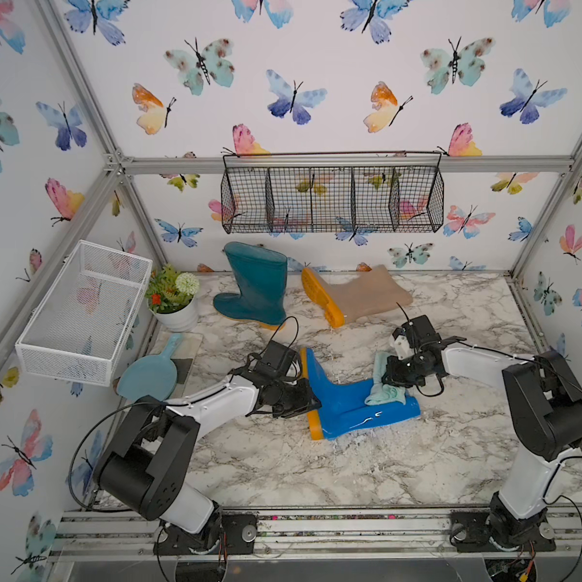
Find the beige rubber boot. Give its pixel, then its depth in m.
(377, 288), 1.181 m
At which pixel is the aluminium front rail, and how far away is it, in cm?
(93, 535), 76.3 cm
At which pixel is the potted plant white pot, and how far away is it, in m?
(183, 318), 1.020 m
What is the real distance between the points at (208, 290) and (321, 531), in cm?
77.1
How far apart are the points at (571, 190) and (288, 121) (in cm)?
77.3
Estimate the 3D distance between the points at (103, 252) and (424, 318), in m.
0.704
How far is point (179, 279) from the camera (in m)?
0.987
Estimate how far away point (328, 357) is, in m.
1.032
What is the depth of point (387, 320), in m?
1.113
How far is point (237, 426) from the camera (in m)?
0.904
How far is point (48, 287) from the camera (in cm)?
66.4
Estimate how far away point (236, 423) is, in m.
0.909
